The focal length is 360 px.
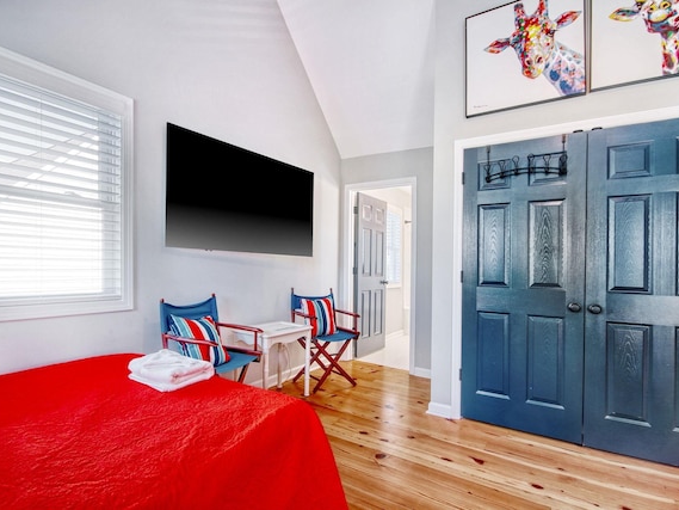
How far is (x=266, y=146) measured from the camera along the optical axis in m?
3.42

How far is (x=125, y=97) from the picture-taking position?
7.41 ft

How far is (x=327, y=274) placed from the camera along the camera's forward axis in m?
4.27

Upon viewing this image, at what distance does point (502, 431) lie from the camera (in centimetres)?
266

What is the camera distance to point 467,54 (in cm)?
287

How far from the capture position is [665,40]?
2.29 m

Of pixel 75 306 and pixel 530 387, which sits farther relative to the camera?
pixel 530 387

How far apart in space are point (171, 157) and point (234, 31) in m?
1.45

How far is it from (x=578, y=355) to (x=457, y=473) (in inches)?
46.5

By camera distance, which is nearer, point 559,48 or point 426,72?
point 559,48

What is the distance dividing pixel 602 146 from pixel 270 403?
264 centimetres

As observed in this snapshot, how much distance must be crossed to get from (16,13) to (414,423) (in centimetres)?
350

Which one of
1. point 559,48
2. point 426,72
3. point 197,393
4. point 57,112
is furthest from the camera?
point 426,72

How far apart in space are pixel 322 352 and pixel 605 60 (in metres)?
3.17

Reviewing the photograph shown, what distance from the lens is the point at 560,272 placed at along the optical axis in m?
2.56

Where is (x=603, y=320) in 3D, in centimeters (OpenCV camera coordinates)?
(177, 44, 243)

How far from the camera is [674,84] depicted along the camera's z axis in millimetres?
2283

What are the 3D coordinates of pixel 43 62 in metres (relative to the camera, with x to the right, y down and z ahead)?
(-1.59, -1.03, 1.89)

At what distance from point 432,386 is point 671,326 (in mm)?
1611

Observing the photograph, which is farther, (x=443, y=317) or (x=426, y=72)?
(x=426, y=72)

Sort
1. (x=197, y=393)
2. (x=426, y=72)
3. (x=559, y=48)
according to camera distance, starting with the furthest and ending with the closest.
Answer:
(x=426, y=72)
(x=559, y=48)
(x=197, y=393)

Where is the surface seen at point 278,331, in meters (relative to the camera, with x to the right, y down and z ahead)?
(-0.51, 0.64, 2.97)

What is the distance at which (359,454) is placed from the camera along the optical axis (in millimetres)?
2274
